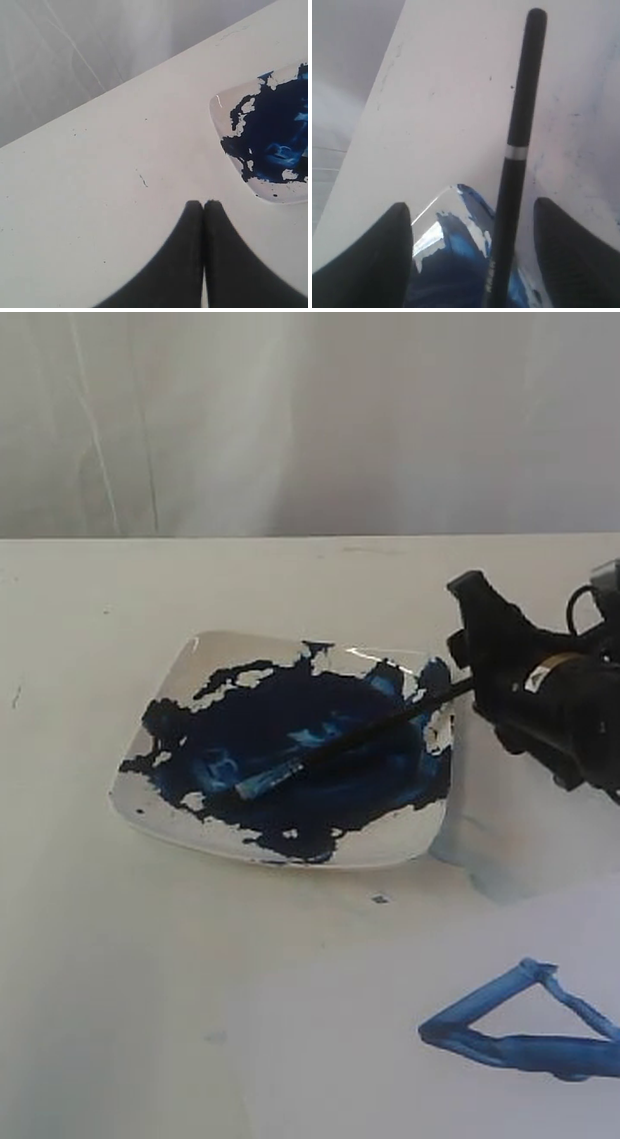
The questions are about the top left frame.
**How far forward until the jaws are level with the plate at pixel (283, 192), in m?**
About 0.239 metres along the axis.

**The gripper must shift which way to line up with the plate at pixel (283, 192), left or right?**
That's right.

